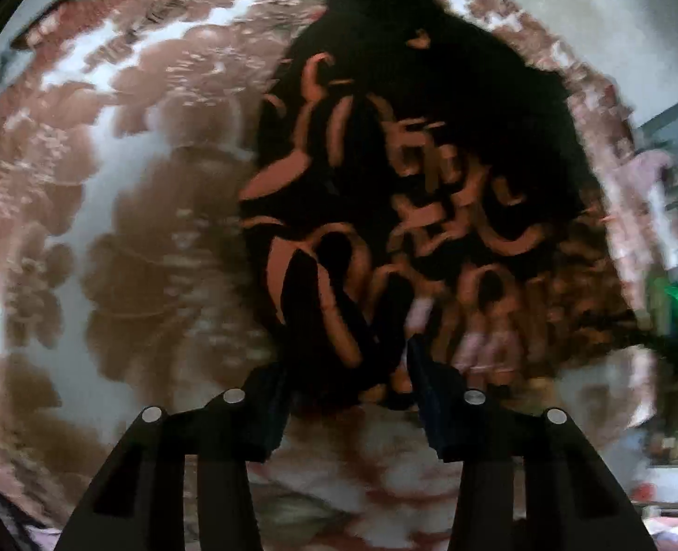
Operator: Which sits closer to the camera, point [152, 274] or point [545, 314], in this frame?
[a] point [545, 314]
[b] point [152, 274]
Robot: b
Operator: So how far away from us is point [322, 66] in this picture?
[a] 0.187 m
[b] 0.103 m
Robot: a
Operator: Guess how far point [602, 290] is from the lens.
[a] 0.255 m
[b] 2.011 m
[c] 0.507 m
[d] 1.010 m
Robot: a
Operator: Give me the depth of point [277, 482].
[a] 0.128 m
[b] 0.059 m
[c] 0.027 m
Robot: a
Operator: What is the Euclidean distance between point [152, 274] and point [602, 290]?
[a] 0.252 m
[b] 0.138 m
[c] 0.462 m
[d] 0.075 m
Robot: c
